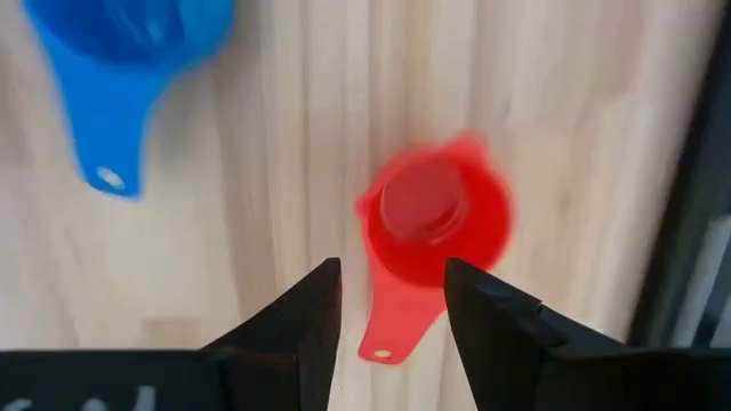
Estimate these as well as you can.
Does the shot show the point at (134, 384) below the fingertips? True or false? True
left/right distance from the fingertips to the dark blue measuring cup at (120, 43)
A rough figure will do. 13 cm to the left
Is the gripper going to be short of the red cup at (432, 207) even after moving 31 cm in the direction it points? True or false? False
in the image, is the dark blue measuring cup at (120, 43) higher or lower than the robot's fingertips Higher
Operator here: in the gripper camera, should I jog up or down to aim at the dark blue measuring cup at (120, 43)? Up
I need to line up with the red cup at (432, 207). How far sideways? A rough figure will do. 3 cm to the right
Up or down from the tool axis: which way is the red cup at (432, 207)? Down
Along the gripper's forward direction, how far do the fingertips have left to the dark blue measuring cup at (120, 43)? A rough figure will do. 10 cm
